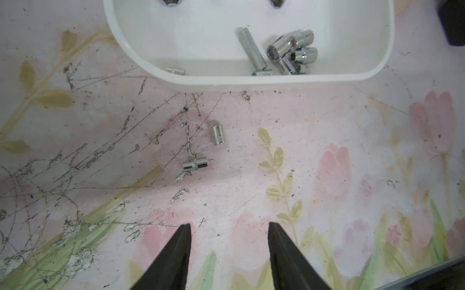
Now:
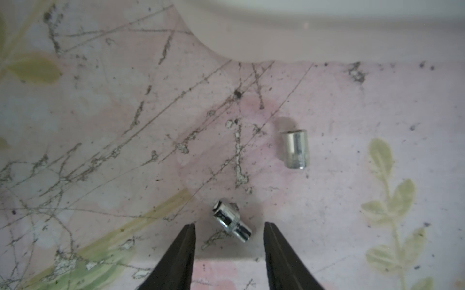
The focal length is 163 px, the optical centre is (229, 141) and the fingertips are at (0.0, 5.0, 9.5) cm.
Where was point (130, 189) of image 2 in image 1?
[121, 170]
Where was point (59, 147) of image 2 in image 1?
[70, 147]
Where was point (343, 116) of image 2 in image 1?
[242, 117]
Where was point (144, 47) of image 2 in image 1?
[129, 85]
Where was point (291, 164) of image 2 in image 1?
[217, 143]
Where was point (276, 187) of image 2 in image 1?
[212, 159]
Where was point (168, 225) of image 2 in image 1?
[148, 190]
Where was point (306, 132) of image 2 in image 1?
[223, 126]
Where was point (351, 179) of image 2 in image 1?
[251, 150]
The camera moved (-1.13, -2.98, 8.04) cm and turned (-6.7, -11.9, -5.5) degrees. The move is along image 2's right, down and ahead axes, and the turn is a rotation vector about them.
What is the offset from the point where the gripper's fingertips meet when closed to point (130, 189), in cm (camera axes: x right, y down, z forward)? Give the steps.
In image 1: (121, 170)
Lens distortion: small
Without the rotation = (121, 170) rotated by (6.7, 11.9, 5.5) degrees = (164, 141)
Shift in y = 141 − 189 = -48 px
Pixels from centre = 141 − 141 = 0 px
Depth = (focal length × move down − pixels from centre × move ahead) / shift = (163 × (-2.98) − 0 × 8.04) / (-48) = (-485.74 − 0) / (-48) = -485.74 / (-48) = 10.1 cm
Right of the camera ≈ -6.1 cm
Down from the camera ≈ 2.8 cm
Offset = (right, down, depth) − fingertips = (-6.1, 2.8, 10.1) − (0.0, 5.0, 9.5) = (-6.1, -2.2, 0.6) cm
Would the fingertips close on that exact spot? no
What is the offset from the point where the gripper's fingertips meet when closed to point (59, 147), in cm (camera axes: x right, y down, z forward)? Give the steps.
In image 1: (70, 147)
Lens distortion: small
Without the rotation = (70, 147) rotated by (6.7, 11.9, 5.5) degrees = (126, 117)
Shift in x = 126 − 59 = 67 px
Pixels from centre = 126 − 229 = -103 px
Depth = (focal length × move right − pixels from centre × move ahead) / shift = (163 × (-1.13) − (-103) × 8.04) / 67 = (-184.19 − (-828.12)) / 67 = 643.93 / 67 = 9.6 cm
Right of the camera = (x − centre x) × depth / focal length = (59 − 229) × 9.6 / 163 = -10.0 cm
Down from the camera = (y − centre y) × depth / focal length = (147 − 141) × 9.6 / 163 = 0.4 cm
Offset = (right, down, depth) − fingertips = (-10.0, 0.4, 9.6) − (0.0, 5.0, 9.5) = (-10.0, -4.6, 0.1) cm
Would the fingertips close on that exact spot? no
